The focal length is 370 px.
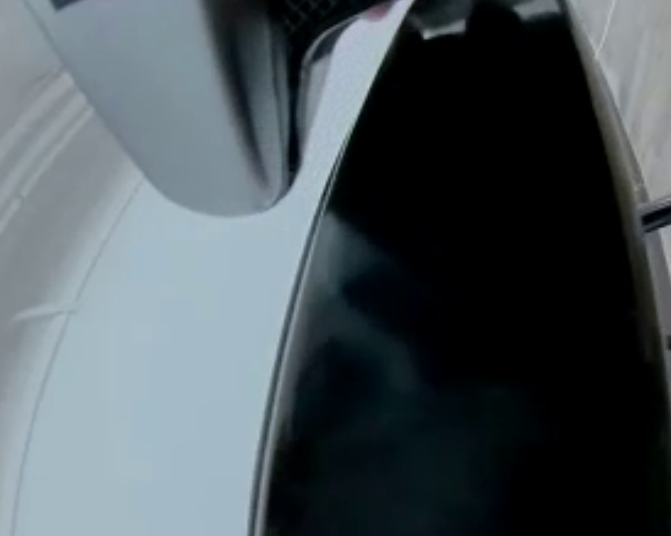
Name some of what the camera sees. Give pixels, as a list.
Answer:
- seat (471,412)

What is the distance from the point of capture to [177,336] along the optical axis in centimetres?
106.3

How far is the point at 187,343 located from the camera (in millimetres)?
1028

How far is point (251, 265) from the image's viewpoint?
3.640 feet

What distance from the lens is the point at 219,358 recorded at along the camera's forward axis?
0.95m

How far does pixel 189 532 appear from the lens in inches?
27.36

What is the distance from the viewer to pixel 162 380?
3.241 ft

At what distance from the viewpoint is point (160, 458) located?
0.84 meters

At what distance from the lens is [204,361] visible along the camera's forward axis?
0.96 m
